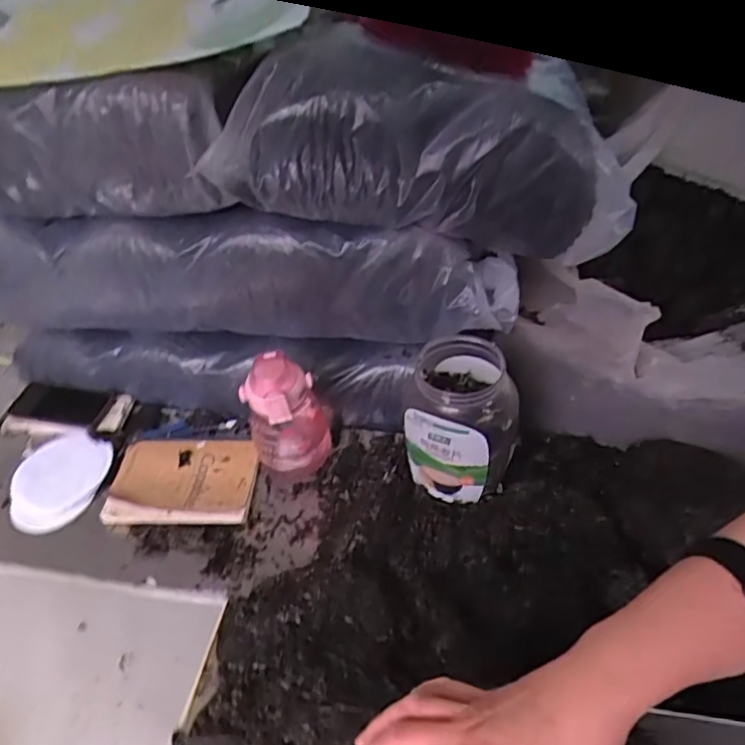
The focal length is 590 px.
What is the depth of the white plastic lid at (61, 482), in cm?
90.3
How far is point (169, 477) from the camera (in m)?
0.873
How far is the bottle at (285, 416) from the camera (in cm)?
84.7
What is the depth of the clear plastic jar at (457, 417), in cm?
78.6
